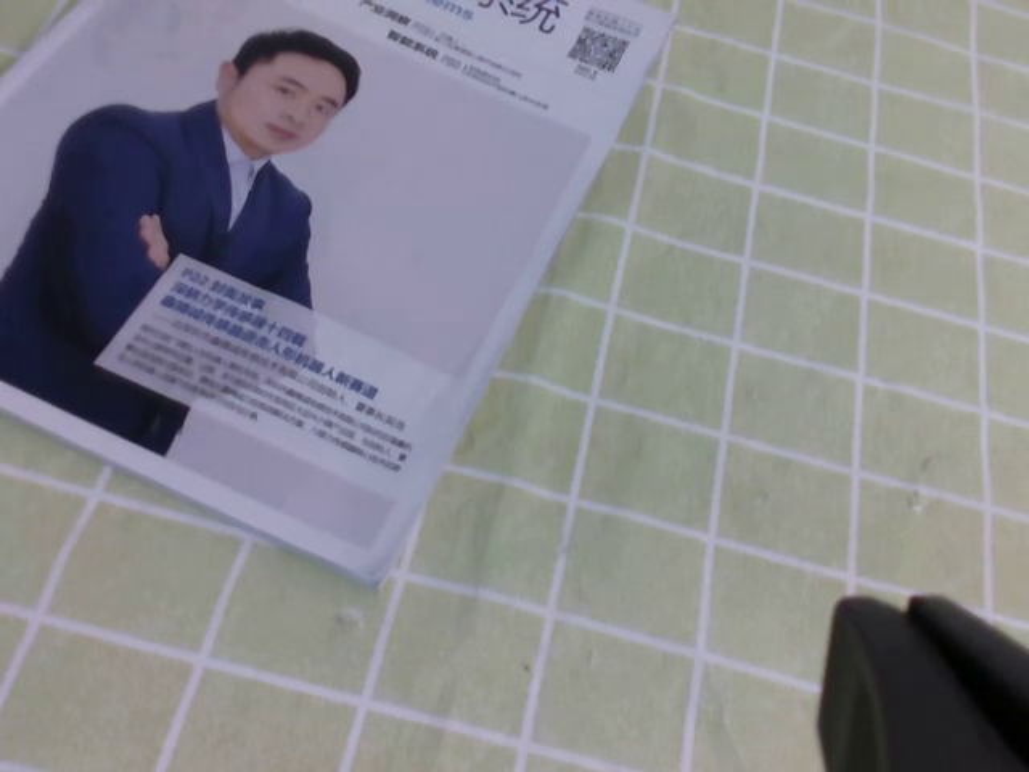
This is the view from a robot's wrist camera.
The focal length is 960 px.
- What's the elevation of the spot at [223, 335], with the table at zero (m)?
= 0.00
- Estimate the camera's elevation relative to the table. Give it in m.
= 0.29
